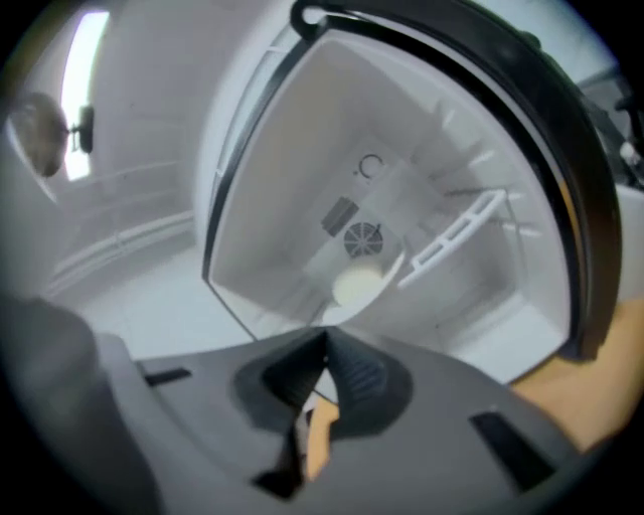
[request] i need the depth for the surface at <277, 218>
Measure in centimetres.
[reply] 25.5 centimetres.
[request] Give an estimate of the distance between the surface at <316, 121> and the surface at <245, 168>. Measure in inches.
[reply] 3.8 inches.
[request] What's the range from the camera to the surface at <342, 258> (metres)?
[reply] 0.342 metres.
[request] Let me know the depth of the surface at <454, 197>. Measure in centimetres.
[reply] 17.2 centimetres.
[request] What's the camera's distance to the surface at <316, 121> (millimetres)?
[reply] 139 millimetres.
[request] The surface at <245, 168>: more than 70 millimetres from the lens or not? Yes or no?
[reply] Yes.
